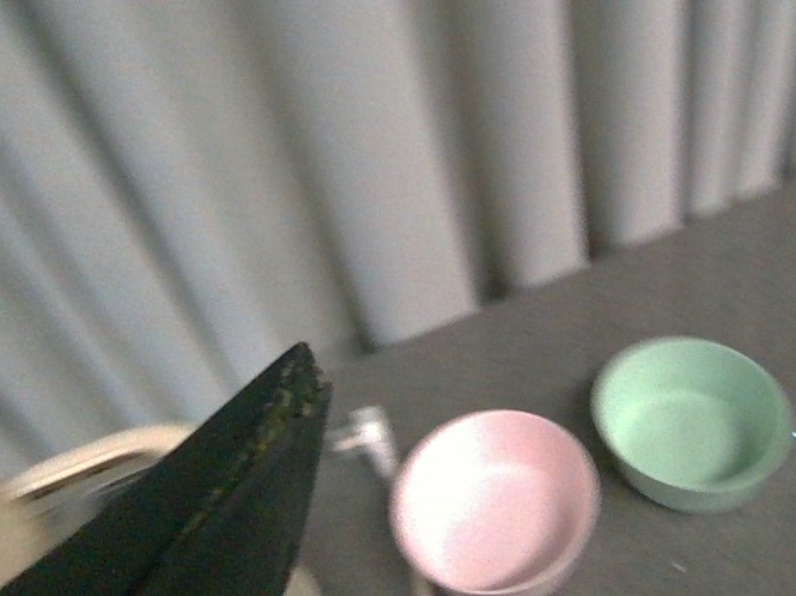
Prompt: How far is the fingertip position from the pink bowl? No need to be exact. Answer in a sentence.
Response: Distance is 381 mm.

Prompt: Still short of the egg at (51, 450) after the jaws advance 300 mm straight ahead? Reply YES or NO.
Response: I don't see the egg anywhere in the frame.

